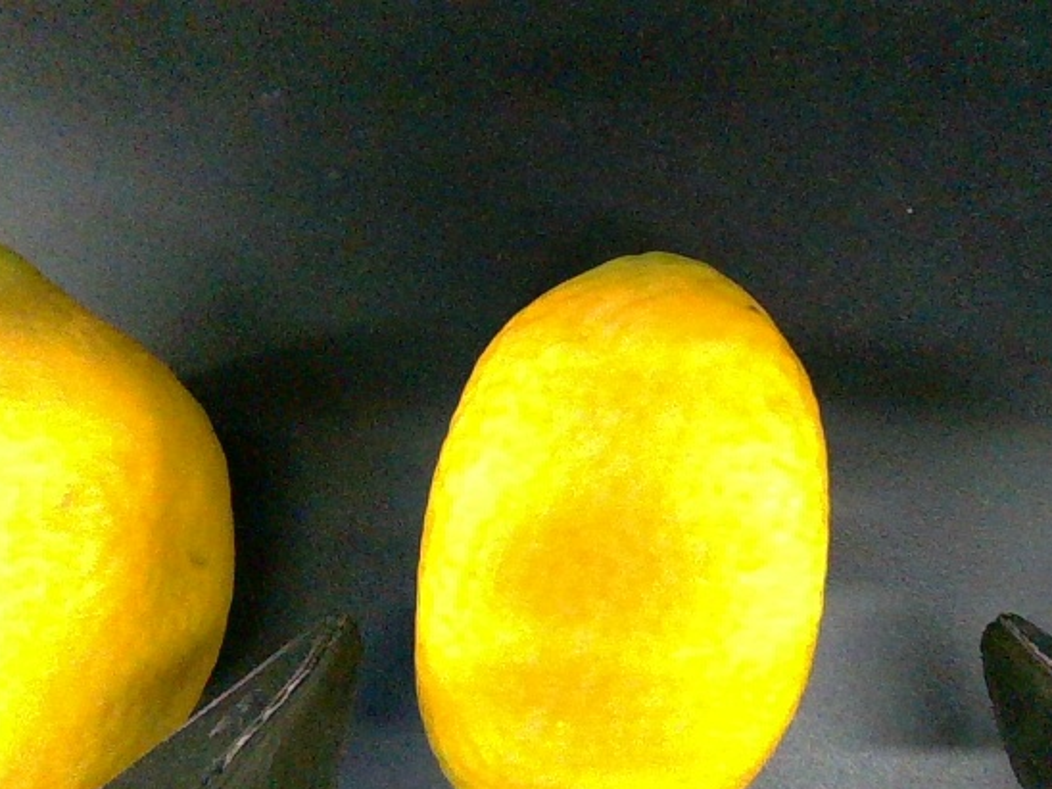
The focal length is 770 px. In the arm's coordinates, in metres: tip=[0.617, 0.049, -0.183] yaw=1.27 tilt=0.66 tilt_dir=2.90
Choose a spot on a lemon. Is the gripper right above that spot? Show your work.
Lemon: at (622, 557)
Going straight down, the gripper lands at: (662, 641)
Error right in the picture ≈ -0.004 m
Error up in the picture ≈ 0.010 m
Picture right, in the arm's axes = (cos(yaw), sin(yaw)) = (cos(1.27), sin(1.27)) = (0.296, 0.955)
Picture up, in the arm's axes = (-sin(yaw), cos(yaw)) = (-0.955, 0.296)
Move = error right * picture right + error up * picture up = -0.004 * (0.296, 0.955) + 0.010 * (-0.955, 0.296) = (-0.011, -0.001) m
Goal = tip + move = (0.617, 0.049) + (-0.011, -0.001) = (0.606, 0.048) m
Distance to move = sqrt((-0.011)^2 + (-0.001)^2) = 0.011 m
Lined up (within 0.02 m)? 0.011 < 0.02, so yes
